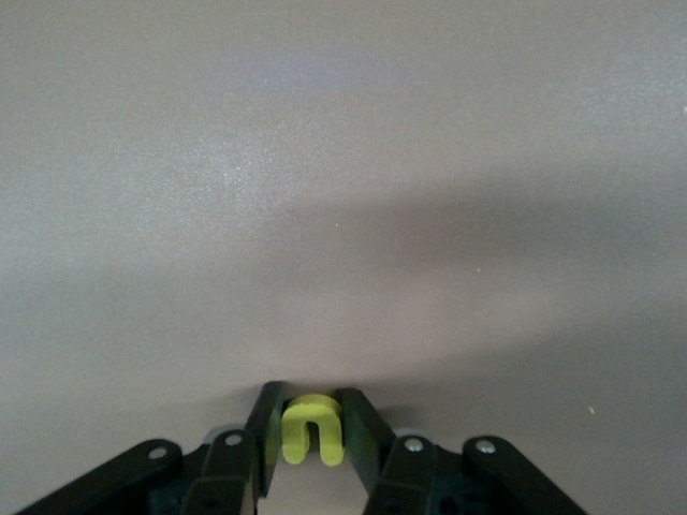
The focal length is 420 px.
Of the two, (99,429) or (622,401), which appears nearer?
(622,401)

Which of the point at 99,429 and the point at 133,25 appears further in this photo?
the point at 99,429

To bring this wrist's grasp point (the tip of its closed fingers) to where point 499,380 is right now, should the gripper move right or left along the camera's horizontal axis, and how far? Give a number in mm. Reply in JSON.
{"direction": "right", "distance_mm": 65}

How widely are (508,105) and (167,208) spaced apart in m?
0.123

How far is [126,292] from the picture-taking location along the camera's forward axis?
157mm

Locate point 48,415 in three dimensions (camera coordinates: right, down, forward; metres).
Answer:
(-0.121, 0.064, 0.168)

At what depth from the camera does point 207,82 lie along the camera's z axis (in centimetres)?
14.4

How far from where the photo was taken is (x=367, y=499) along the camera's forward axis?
8.8 cm

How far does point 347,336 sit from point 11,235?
0.136 metres

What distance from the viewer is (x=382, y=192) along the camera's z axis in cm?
14.3

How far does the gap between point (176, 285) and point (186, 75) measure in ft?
0.247

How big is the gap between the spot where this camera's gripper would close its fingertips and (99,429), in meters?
0.090

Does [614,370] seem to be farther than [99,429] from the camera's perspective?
No

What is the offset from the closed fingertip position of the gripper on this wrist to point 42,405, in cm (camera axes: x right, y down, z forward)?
(-11.3, 0.0, 0.4)

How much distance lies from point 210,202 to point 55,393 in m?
0.103

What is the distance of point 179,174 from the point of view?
14.9cm

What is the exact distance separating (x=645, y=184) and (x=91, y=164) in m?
0.193

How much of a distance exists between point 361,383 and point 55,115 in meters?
0.150

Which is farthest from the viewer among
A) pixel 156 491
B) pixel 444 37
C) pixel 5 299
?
pixel 5 299

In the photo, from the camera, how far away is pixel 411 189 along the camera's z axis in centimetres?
14.2

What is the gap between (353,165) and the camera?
0.468ft

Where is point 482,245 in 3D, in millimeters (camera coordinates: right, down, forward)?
(47, -5, 142)

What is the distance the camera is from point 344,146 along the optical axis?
0.466 feet

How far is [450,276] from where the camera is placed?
0.144 metres

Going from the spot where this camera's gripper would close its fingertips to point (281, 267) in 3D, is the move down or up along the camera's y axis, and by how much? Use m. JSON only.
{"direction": "up", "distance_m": 0.057}

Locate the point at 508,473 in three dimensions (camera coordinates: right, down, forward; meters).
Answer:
(0.038, 0.051, 0.098)

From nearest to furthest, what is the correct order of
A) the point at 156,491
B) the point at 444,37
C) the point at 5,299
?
the point at 156,491, the point at 444,37, the point at 5,299
